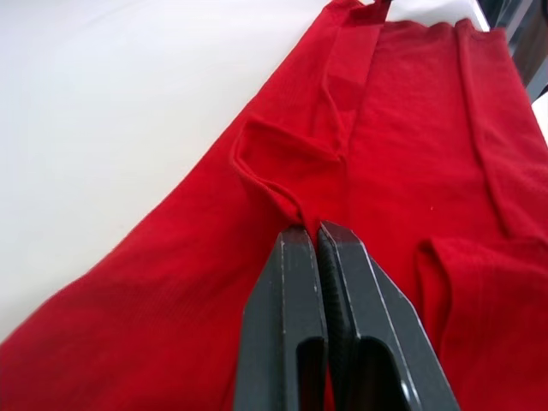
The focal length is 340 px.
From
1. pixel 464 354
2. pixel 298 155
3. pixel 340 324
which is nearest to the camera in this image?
pixel 340 324

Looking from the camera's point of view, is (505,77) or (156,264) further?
(505,77)

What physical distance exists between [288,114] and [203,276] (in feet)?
0.345

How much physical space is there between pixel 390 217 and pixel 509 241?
0.153ft

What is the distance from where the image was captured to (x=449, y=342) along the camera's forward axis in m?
0.098

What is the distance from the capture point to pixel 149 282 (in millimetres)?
102

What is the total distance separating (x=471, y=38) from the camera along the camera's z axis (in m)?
0.266

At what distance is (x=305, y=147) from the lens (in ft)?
0.473

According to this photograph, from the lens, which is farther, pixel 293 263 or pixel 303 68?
pixel 303 68

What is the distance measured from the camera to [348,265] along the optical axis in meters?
0.069

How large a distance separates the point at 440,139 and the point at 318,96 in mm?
70

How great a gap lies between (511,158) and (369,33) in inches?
5.64

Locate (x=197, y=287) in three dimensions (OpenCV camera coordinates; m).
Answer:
(-0.023, 0.025, 0.101)

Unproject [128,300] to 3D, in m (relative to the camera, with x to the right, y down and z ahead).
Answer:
(-0.043, 0.028, 0.100)

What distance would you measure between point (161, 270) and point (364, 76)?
173 mm

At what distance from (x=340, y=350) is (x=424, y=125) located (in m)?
0.162

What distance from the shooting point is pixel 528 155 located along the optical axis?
173mm

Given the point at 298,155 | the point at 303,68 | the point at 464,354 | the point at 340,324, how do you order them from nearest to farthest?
the point at 340,324 < the point at 464,354 < the point at 298,155 < the point at 303,68

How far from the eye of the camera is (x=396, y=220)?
5.20 inches

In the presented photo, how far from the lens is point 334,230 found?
8.3 centimetres

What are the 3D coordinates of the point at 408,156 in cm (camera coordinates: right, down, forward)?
(6.6, -2.4, 16.6)

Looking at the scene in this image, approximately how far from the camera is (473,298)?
105 millimetres

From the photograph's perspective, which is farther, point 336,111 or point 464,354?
point 336,111
